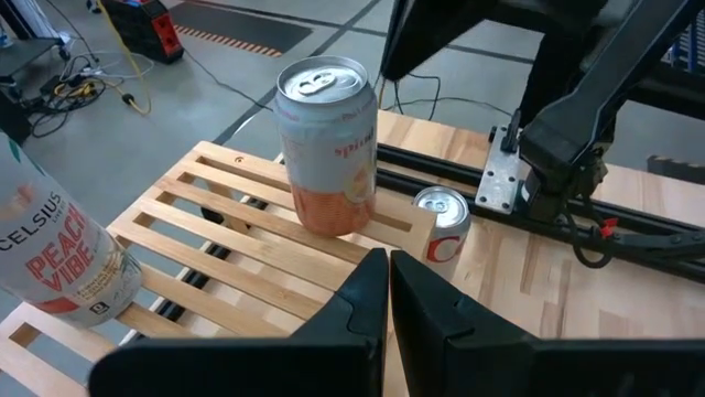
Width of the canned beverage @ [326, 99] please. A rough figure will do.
2 inches.

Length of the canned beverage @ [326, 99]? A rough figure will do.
5 inches.

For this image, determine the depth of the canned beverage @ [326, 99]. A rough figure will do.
8 inches.

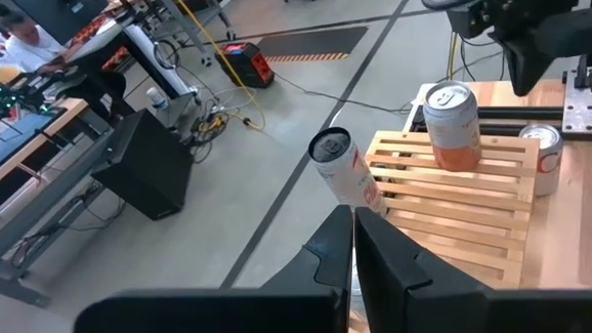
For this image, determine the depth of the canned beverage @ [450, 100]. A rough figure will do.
16 inches.

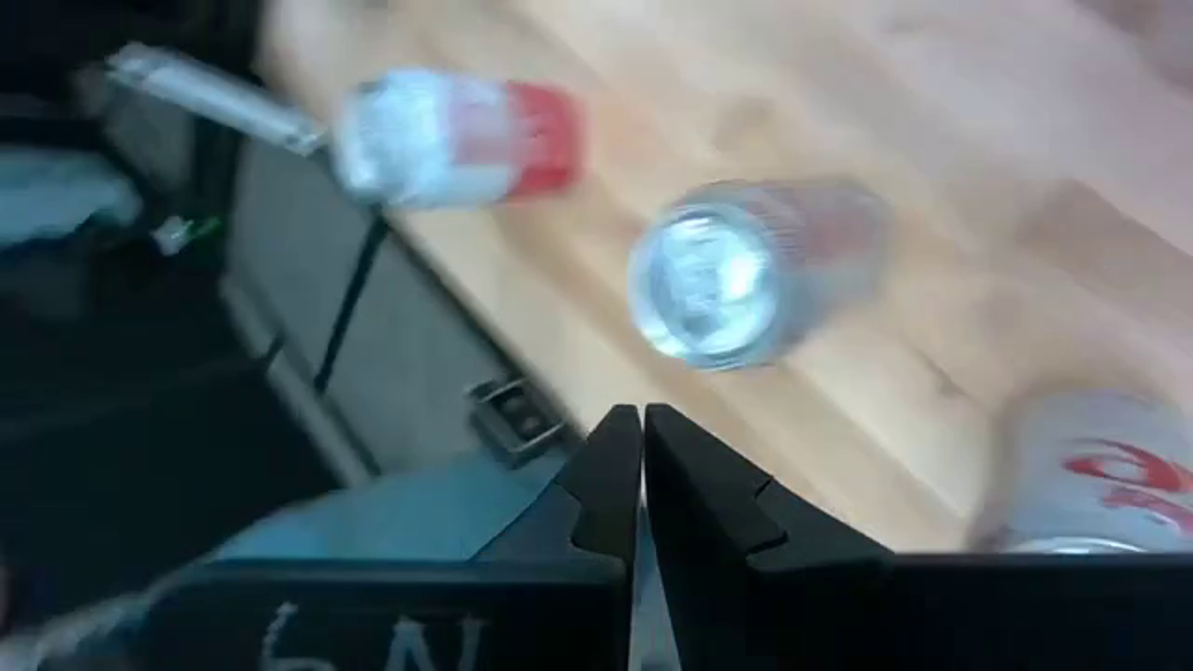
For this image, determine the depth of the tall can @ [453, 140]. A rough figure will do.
11 inches.

